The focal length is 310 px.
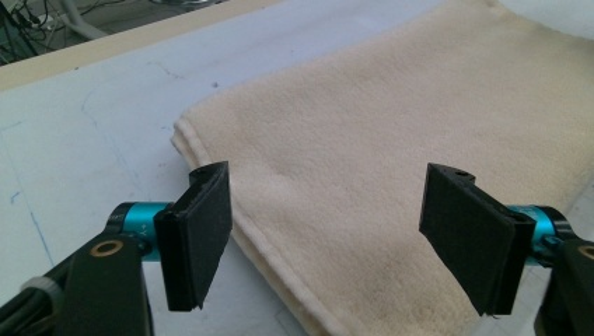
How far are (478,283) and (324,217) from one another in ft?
0.270

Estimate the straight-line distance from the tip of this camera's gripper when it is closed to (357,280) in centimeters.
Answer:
4.7

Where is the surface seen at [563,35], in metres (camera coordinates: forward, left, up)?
(0.285, -0.251, 0.125)

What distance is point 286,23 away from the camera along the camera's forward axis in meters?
0.322

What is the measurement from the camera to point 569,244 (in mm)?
65

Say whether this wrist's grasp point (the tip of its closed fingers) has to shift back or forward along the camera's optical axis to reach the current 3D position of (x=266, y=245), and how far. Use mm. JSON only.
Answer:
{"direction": "forward", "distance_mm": 29}

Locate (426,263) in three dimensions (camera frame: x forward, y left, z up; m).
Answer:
(0.135, -0.058, -0.043)

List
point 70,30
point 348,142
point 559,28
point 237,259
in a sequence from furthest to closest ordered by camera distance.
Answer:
point 70,30 > point 559,28 > point 348,142 > point 237,259

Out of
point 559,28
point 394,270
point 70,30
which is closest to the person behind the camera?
point 394,270

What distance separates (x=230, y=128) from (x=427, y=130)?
0.403 feet

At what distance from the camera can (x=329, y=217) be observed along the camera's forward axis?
0.495 ft

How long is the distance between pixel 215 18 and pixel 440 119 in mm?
259

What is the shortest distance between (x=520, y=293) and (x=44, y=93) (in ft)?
1.128

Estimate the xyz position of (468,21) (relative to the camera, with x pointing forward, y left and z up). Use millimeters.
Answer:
(279, -158, 136)

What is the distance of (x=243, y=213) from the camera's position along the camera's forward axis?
0.500ft

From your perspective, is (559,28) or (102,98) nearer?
(102,98)

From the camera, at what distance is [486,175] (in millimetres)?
168

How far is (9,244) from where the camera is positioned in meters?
0.158

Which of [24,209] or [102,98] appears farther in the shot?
[102,98]

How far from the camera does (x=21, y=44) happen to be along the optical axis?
1163 millimetres

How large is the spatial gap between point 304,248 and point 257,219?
0.028 meters

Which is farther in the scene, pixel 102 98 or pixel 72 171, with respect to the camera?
pixel 102 98

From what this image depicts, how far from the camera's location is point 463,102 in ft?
0.695

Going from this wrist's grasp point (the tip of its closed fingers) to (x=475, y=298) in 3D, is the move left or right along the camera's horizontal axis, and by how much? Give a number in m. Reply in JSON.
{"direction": "right", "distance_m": 0.035}

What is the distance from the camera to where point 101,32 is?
1.357 m

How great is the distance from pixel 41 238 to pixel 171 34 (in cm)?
22.8

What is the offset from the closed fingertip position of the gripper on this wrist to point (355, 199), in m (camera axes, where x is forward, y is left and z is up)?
(0.045, -0.020, -0.009)
